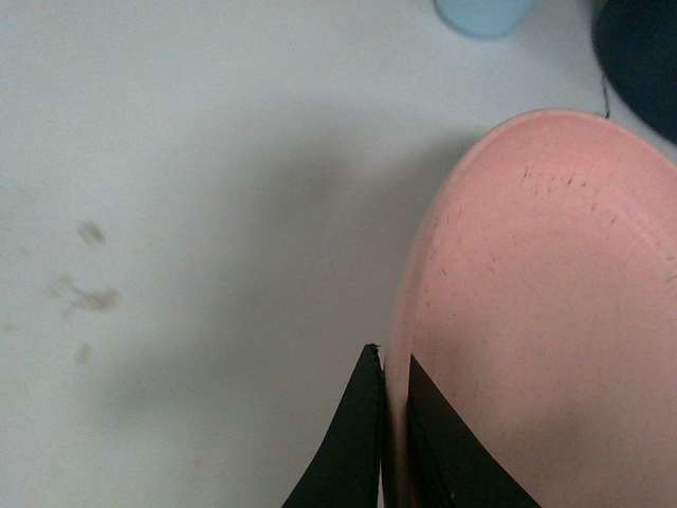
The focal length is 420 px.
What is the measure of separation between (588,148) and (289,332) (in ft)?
0.461

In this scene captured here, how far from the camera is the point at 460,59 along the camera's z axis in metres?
0.258

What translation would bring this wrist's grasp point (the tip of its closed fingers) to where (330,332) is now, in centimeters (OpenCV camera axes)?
(-1.2, 1.0, 7.9)

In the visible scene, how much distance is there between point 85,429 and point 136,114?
0.147 m

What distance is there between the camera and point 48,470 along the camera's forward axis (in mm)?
146

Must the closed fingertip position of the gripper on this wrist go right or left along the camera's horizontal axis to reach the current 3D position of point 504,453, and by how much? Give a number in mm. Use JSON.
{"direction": "right", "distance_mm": 41}

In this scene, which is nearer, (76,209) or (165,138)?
(76,209)

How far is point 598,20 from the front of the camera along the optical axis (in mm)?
282

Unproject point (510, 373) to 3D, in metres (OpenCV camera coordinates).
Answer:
(0.055, 0.036, 0.134)

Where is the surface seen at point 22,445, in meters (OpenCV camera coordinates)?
(-0.112, 0.065, 0.148)

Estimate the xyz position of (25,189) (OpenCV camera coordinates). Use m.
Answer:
(-0.139, -0.031, 0.186)

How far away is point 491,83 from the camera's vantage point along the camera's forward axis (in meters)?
0.254

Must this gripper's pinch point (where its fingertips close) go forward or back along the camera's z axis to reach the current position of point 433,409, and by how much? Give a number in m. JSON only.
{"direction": "back", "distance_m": 0.025}

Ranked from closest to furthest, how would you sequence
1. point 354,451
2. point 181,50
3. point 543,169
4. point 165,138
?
point 354,451
point 543,169
point 165,138
point 181,50

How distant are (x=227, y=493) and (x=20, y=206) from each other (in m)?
0.150

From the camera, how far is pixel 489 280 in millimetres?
141

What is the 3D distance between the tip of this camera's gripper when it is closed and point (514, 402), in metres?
0.060

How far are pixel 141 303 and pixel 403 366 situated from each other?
5.10 inches

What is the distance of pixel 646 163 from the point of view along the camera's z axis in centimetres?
17.2

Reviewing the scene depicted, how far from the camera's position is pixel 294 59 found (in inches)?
9.41

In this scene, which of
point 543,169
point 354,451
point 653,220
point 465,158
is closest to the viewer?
point 354,451

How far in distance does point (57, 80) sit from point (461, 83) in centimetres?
22.0

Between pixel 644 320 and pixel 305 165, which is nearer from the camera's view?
pixel 644 320

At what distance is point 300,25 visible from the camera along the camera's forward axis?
250 mm

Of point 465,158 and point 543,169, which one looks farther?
point 543,169

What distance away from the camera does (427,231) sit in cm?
9.7

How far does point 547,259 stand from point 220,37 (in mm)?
209
